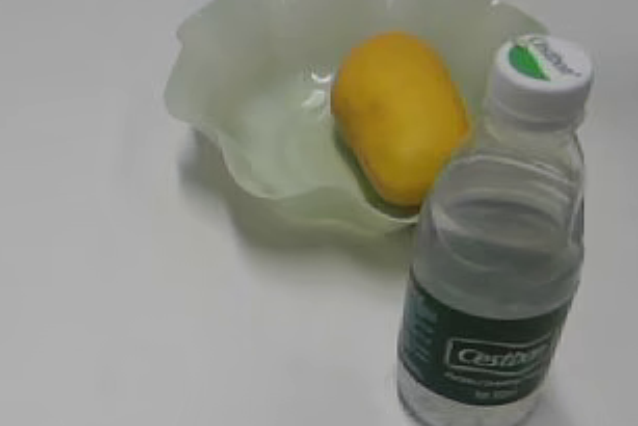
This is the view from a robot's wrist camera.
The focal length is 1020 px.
### Can you estimate how wide the white cap actually is, in centimeters?
About 2.9 cm

### Let me know the depth of the white cap. Measure in centimeters.
About 31.7 cm

